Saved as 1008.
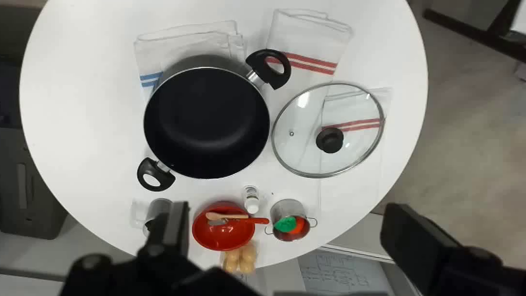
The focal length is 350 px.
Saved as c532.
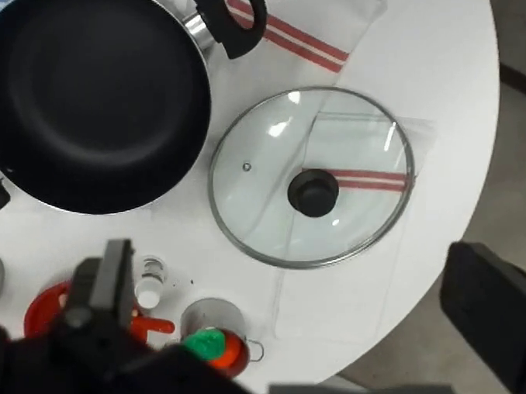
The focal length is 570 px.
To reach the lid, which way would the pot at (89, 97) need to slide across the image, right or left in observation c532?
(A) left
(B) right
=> B
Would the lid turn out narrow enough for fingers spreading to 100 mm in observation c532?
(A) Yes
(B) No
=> B
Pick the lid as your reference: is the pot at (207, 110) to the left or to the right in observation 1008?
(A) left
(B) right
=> A
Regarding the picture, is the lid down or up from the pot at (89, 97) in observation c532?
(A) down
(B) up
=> A
